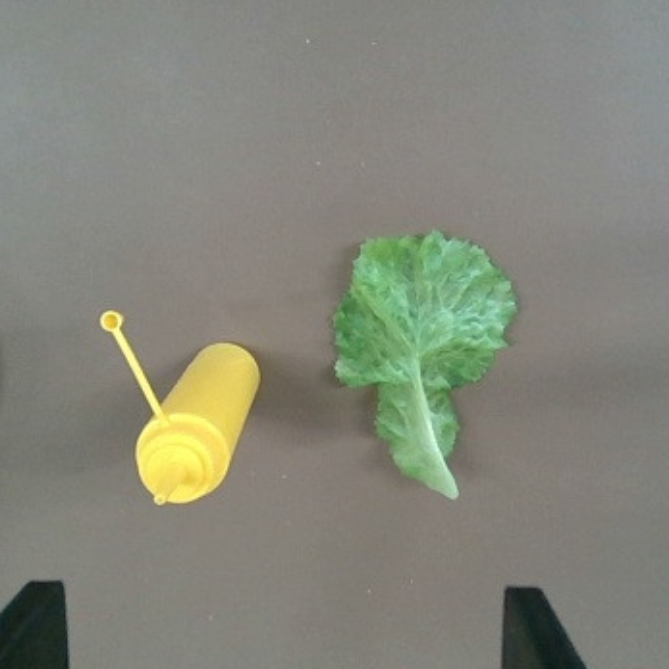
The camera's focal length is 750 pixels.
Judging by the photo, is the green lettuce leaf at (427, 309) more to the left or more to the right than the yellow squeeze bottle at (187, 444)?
right
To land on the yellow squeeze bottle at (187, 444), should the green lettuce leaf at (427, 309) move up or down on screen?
down
